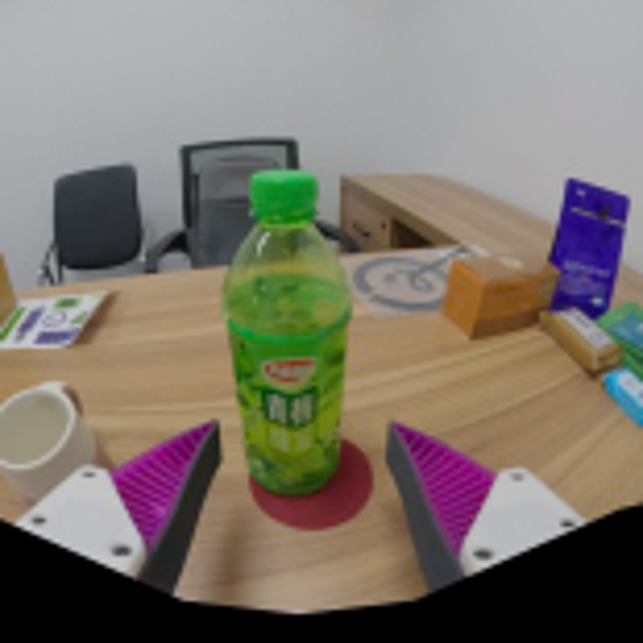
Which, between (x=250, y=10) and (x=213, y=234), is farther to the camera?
(x=250, y=10)

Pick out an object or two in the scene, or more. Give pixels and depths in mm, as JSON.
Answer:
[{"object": "purple carton", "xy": [591, 242], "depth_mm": 393}, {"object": "orange box", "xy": [495, 296], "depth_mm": 369}, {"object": "wooden table", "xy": [458, 383], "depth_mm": 333}, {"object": "round red coaster", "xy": [321, 512], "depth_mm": 219}, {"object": "green bottle", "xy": [288, 342], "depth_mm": 157}, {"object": "white cup", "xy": [39, 437], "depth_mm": 192}]

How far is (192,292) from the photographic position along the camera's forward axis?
0.47 metres

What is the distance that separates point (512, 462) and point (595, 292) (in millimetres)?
318

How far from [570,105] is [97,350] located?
1.22 m

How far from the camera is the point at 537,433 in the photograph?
0.27 meters

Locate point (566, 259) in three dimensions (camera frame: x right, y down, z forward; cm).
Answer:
(34.7, -7.7, 41.9)

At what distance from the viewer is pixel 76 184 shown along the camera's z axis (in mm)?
1061

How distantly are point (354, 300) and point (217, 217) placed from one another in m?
0.71

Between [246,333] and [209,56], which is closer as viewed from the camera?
[246,333]

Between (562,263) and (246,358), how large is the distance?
462mm

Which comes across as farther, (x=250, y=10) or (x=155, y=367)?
(x=250, y=10)

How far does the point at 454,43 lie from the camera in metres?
1.04

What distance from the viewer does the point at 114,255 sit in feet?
3.86

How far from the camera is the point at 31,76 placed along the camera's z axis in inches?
35.84

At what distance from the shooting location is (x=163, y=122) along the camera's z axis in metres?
1.28

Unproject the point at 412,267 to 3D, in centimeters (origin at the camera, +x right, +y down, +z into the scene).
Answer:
(14.6, -8.4, 56.2)

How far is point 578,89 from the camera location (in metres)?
0.65
